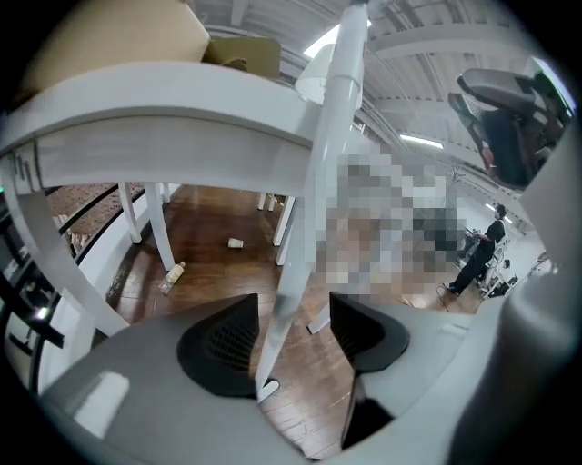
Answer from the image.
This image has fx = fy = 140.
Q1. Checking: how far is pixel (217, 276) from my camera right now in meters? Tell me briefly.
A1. 0.761 metres, roughly.

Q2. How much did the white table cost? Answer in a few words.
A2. Can't tell from the photo.

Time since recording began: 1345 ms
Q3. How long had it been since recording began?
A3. 1345 ms

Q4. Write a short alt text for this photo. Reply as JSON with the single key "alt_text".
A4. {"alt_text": "Wide-angle view past a gripper's black-tipped fingers, showing white furniture, a shiny floor with small items on it, and a person in dark clothes in the background."}

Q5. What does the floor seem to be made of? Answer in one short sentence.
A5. It seems to be made of brown wood or a wood-look material.

